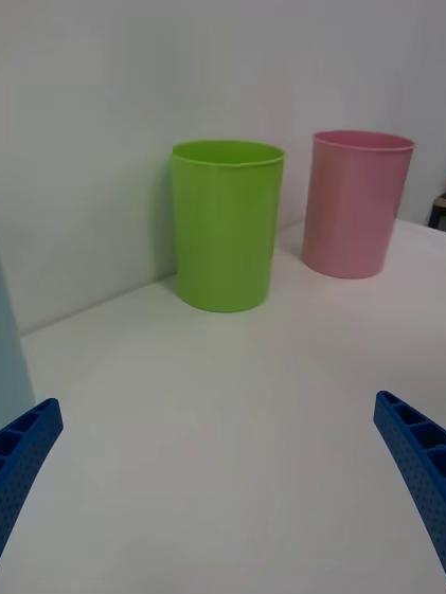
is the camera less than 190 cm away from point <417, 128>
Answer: yes
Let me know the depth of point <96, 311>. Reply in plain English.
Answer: 62.3 cm, roughly.
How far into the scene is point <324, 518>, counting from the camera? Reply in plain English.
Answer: Close to 35.5 cm.
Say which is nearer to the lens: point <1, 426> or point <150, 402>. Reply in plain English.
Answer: Point <1, 426> is closer.
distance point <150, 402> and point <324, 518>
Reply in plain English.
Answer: The distance is about 21.3 cm.
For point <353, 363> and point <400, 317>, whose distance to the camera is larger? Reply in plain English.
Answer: It's point <400, 317>.
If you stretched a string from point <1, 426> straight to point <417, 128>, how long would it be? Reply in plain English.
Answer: 123.9 cm or so.
